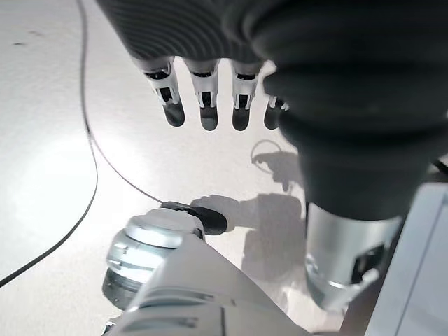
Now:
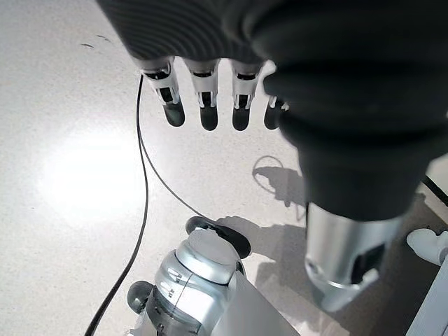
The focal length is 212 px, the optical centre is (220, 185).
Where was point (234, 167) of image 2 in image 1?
[197, 147]
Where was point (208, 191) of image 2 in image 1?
[175, 175]
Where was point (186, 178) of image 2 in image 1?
[149, 166]
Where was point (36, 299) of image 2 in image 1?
[15, 312]
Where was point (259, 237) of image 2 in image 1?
[233, 212]
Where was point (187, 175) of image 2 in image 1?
[150, 162]
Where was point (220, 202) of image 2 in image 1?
[189, 184]
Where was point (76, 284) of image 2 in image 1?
[54, 290]
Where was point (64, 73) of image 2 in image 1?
out of view
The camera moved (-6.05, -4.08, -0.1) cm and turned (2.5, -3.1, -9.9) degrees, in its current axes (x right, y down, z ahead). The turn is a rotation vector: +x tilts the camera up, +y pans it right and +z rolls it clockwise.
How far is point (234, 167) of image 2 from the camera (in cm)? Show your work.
Same point in image 1: (197, 147)
Lens distortion: small
Without the rotation = (197, 147) rotated by (-2.5, 3.1, 9.9) degrees = (215, 154)
Shift in x = 215 − 234 = -19 px
Pixels from centre = 215 − 220 = -5 px
Depth = (focal length × move right − pixels from centre × move ahead) / shift = (212 × (-6.05) − (-5) × (-0.1)) / (-19) = (-1282.6 − 0.5) / (-19) = -1283.1 / (-19) = 67.5 cm
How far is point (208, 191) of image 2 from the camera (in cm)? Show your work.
Same point in image 1: (175, 175)
Lens distortion: small
Without the rotation = (175, 175) rotated by (-2.5, 3.1, 9.9) degrees = (188, 178)
Shift in x = 188 − 208 = -20 px
Pixels from centre = 188 − 220 = -32 px
Depth = (focal length × move right − pixels from centre × move ahead) / shift = (212 × (-6.05) − (-32) × (-0.1)) / (-20) = (-1282.6 − 3.2) / (-20) = -1285.8 / (-20) = 64.3 cm
